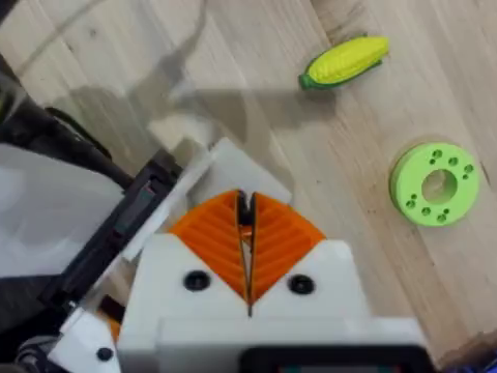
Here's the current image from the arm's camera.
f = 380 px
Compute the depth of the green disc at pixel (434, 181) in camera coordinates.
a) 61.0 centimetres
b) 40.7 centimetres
b
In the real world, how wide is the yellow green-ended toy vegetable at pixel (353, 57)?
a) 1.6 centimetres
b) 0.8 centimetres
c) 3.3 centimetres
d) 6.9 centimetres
c
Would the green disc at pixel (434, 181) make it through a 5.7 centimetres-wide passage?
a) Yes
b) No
b
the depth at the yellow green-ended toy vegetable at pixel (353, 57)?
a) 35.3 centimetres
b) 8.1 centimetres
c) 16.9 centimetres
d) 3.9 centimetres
a
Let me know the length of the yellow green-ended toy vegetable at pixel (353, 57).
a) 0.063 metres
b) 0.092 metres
b
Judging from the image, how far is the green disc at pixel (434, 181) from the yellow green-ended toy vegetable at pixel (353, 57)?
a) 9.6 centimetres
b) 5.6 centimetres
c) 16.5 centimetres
c
